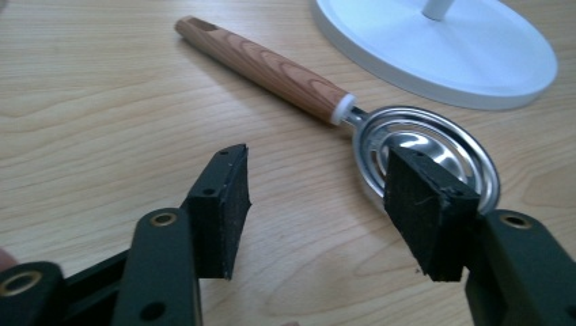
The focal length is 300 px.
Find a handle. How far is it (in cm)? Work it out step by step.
Position in the image: (261, 64)
Edges: (254, 82), (271, 51)
Apparent size = √((271 − 254)² + (82 − 51)²) = 35 px
True size ≈ 1.9 cm
Depth = focal length × true size / apparent size = 300 × 1.9 / 35 = 16.3 cm
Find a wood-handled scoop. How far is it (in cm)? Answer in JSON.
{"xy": [409, 127], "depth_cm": 16.0}
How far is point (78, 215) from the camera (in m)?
0.11
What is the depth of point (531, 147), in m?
0.18
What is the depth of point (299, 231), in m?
0.12
